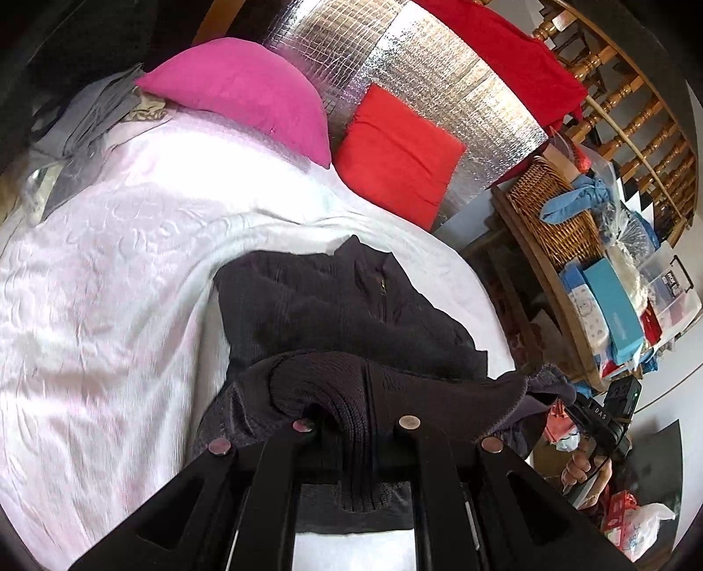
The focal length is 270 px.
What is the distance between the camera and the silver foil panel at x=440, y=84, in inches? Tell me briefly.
From the viewpoint of this photo, the silver foil panel at x=440, y=84 is 24.4 inches away.
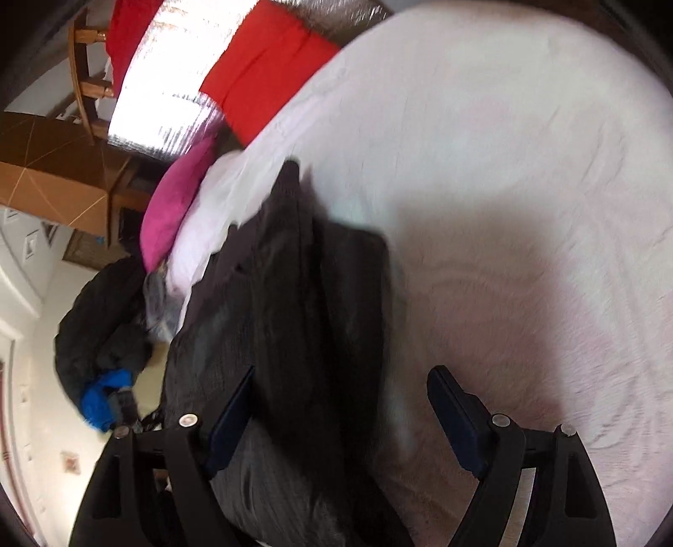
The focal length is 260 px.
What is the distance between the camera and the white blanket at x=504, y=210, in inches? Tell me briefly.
From the viewpoint of this photo, the white blanket at x=504, y=210 is 3.9 inches away.
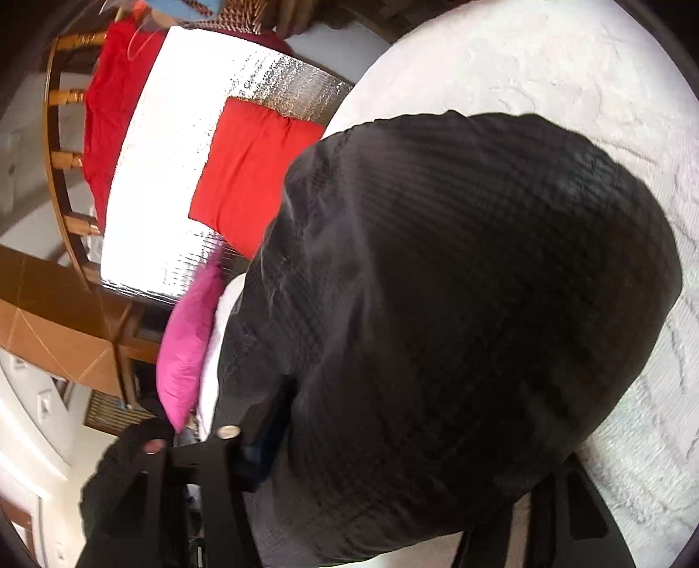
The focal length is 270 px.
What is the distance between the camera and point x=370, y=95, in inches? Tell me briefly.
From the viewpoint of this photo, point x=370, y=95 is 10.4 inches away.
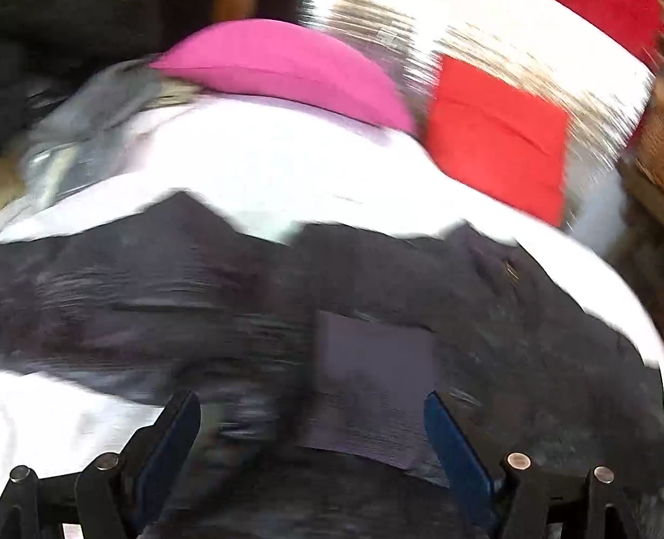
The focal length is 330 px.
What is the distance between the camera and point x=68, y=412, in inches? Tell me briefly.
From the viewpoint of this photo, point x=68, y=412 is 6.1 inches away.
